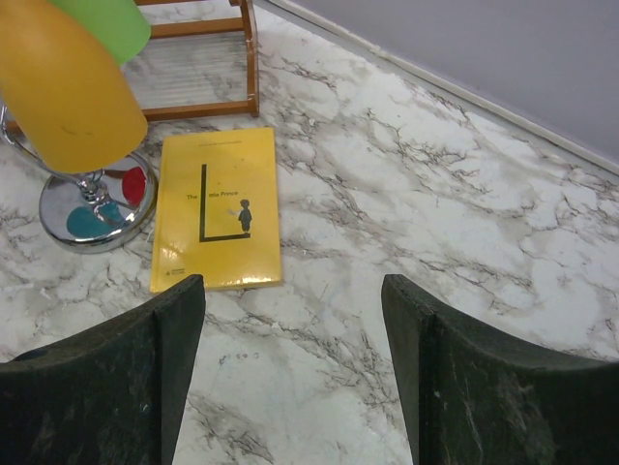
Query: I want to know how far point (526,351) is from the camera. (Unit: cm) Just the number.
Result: 7.4
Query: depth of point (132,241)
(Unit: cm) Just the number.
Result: 46.3
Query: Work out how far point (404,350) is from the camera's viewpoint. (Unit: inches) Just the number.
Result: 4.6
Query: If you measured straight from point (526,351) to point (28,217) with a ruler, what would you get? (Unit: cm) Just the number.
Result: 57.6
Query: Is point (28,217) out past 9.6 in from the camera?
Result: yes
